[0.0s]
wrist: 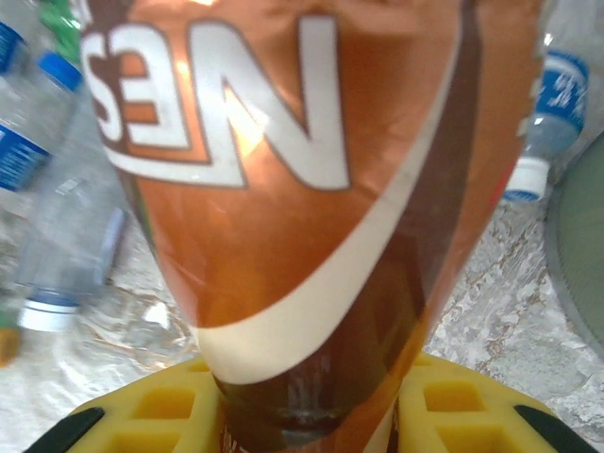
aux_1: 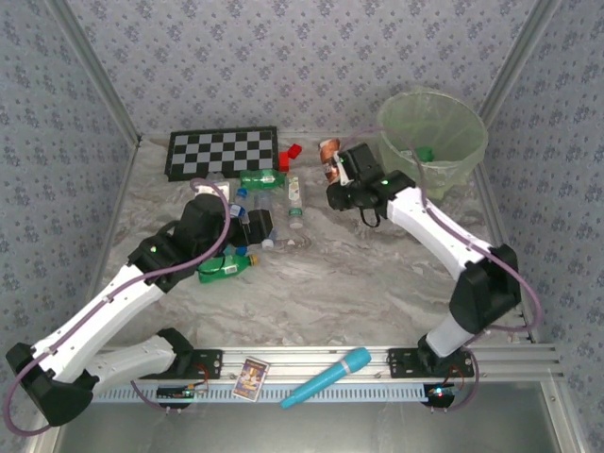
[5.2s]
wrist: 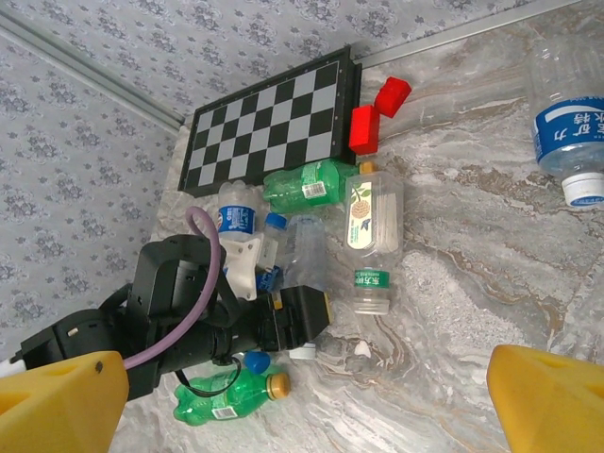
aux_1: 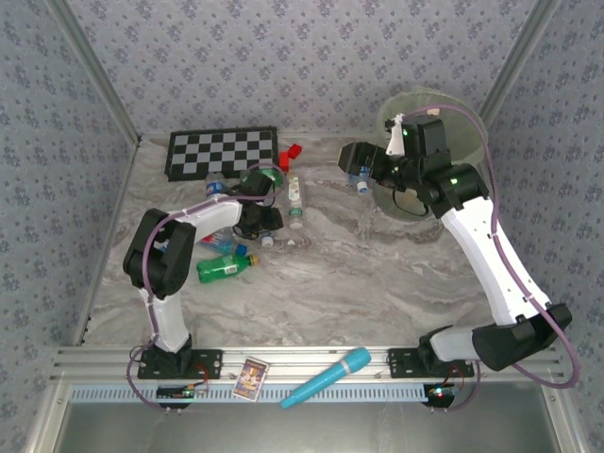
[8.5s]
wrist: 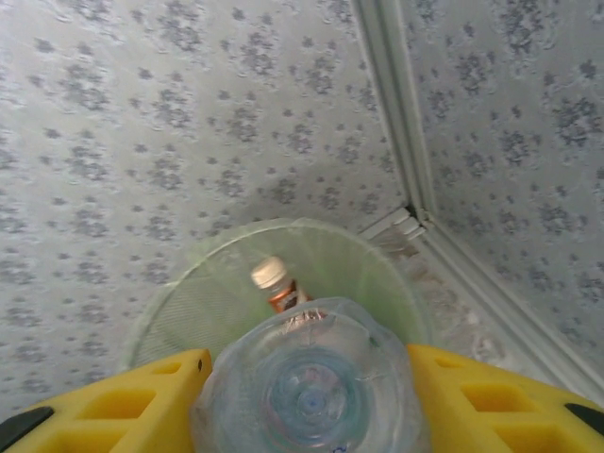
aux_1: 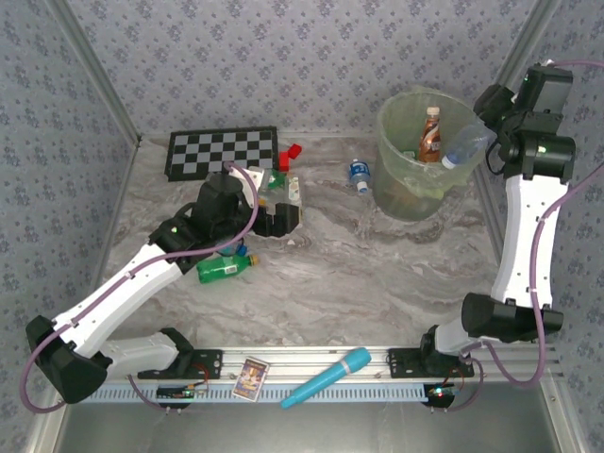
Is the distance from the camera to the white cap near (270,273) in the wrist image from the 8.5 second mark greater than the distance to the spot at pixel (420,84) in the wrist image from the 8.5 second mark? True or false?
false
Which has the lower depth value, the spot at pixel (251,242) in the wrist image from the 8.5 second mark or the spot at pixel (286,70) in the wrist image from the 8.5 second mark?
From the camera's viewpoint, the closer of the spot at pixel (251,242) in the wrist image from the 8.5 second mark and the spot at pixel (286,70) in the wrist image from the 8.5 second mark is the spot at pixel (251,242) in the wrist image from the 8.5 second mark.
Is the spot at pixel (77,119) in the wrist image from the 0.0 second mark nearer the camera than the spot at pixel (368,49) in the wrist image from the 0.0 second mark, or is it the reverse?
The spot at pixel (77,119) in the wrist image from the 0.0 second mark and the spot at pixel (368,49) in the wrist image from the 0.0 second mark differ in depth, and the closer of them is the spot at pixel (368,49) in the wrist image from the 0.0 second mark.
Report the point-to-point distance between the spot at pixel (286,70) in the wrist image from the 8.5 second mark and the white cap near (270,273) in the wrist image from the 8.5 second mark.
The 3D distance between the spot at pixel (286,70) in the wrist image from the 8.5 second mark and the white cap near (270,273) in the wrist image from the 8.5 second mark comes to 24.8 cm.
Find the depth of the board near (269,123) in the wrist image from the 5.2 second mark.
From the lens, the board near (269,123) in the wrist image from the 5.2 second mark is about 59.8 cm away.
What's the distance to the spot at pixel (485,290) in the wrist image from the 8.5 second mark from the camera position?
From the look of it, the spot at pixel (485,290) in the wrist image from the 8.5 second mark is 54.1 cm from the camera.
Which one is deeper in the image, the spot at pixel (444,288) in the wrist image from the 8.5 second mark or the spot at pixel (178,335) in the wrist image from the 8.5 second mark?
In terms of distance to the camera, between the spot at pixel (178,335) in the wrist image from the 8.5 second mark and the spot at pixel (444,288) in the wrist image from the 8.5 second mark the larger belongs to the spot at pixel (444,288) in the wrist image from the 8.5 second mark.
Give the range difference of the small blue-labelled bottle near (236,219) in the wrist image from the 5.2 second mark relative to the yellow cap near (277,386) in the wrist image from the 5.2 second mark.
Subtracting the depth of the yellow cap near (277,386) in the wrist image from the 5.2 second mark from that of the small blue-labelled bottle near (236,219) in the wrist image from the 5.2 second mark gives 10.5 cm.
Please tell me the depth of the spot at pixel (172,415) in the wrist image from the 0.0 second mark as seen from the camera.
Measured from the camera, the spot at pixel (172,415) in the wrist image from the 0.0 second mark is 6.7 cm away.
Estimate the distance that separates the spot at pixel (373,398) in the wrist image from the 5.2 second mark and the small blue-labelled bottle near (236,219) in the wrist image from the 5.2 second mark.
The small blue-labelled bottle near (236,219) in the wrist image from the 5.2 second mark lies at a distance from the spot at pixel (373,398) in the wrist image from the 5.2 second mark of about 31.2 cm.
